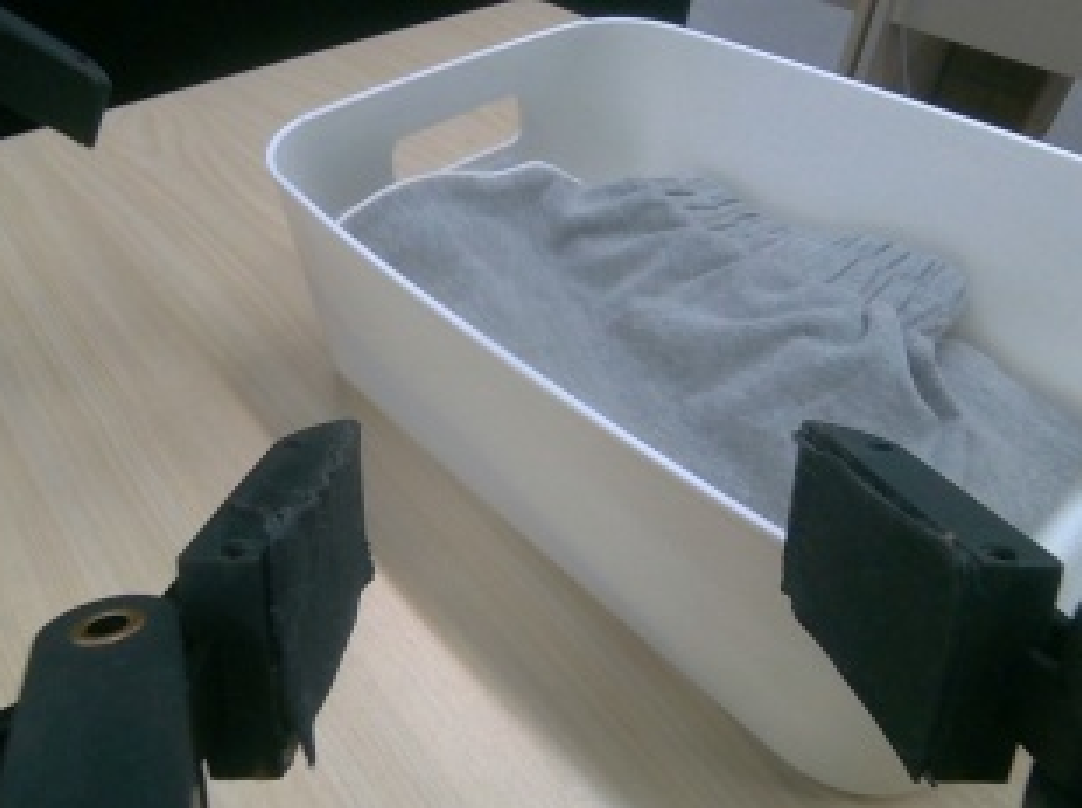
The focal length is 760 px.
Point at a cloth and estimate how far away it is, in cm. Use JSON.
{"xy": [723, 323], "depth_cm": 27.2}
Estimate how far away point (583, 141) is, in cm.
36.6
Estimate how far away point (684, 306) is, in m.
0.29
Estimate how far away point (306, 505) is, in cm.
7.6
